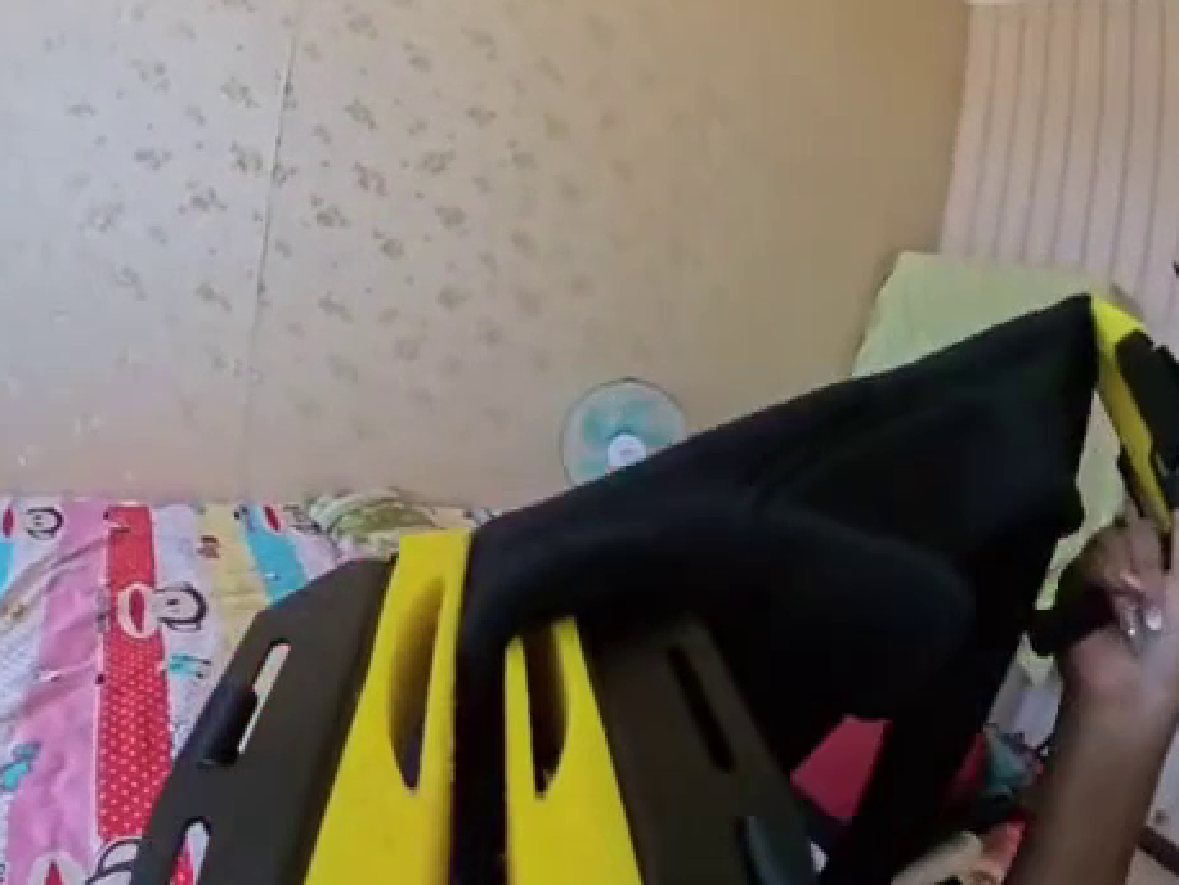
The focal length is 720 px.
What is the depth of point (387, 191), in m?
1.824
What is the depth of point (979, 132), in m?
2.373
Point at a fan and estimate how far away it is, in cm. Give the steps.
Pixel: (606, 428)
Edge pixels: (561, 449), (671, 399)
Size in the image = √((671 - 561)² + (449 - 399)²) = 121 px
Real size ≈ 35.3 cm
Distance from the camera = focal length · real size / size in the image = 720 · 35.3 / 121 = 210.0 cm
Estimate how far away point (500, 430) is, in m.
2.228
